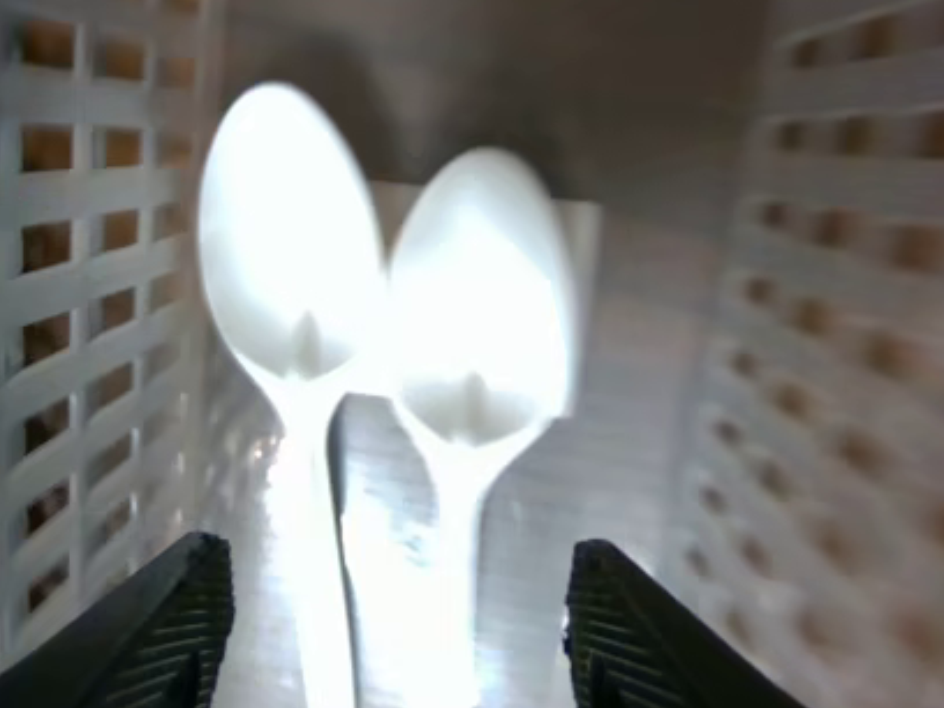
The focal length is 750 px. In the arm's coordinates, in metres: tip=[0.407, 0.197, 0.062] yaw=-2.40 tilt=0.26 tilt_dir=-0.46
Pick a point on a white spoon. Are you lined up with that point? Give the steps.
White spoon: pixel (288, 218)
Spot straight below the gripper: (423, 449)
Error right in the image ≈ -0.025 m
Error up in the image ≈ 0.045 m
Image right, in the arm's axes = (cos(yaw), sin(yaw)) = (cos(-2.40), sin(-2.40)) = (-0.737, -0.675)
Image up, in the arm's axes = (-sin(yaw), cos(yaw)) = (0.675, -0.737)
Move = error right * image right + error up * image up = -0.025 * (-0.737, -0.675) + 0.045 * (0.675, -0.737) = (0.049, -0.016) m
Goal = tip + move = (0.407, 0.197) + (0.049, -0.016) = (0.456, 0.181) m
Distance to move = sqrt(0.049^2 + (-0.016)^2) = 0.052 m
Lined up (within 0.02 m)? 0.052 >= 0.02, so no
